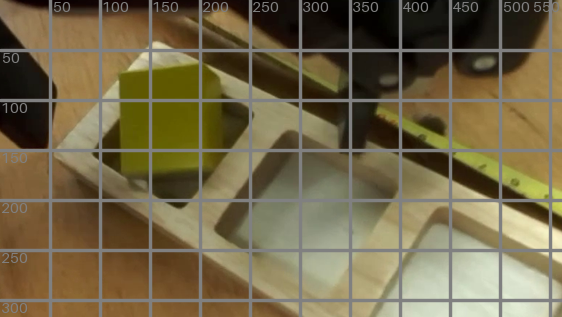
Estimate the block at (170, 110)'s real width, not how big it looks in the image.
3.0 centimeters.
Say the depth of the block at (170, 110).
15.8 centimeters.
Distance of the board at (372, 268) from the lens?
14.0 centimeters.
